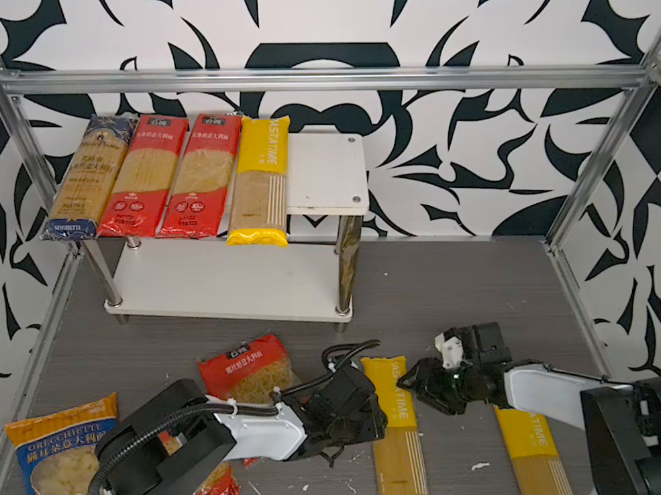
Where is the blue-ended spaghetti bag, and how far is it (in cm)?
(86, 184), 80.1 cm
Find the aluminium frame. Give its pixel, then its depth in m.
(21, 80), 0.946 m
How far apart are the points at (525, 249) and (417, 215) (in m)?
0.280
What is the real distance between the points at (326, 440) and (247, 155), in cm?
47.6
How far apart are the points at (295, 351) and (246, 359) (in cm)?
10.6
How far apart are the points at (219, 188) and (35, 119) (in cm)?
50.4
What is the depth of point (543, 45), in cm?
92.7
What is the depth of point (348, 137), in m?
0.916
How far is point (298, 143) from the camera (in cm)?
91.0
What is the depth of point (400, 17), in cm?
89.5
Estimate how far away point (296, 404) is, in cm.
71.3
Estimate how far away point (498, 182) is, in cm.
117.1
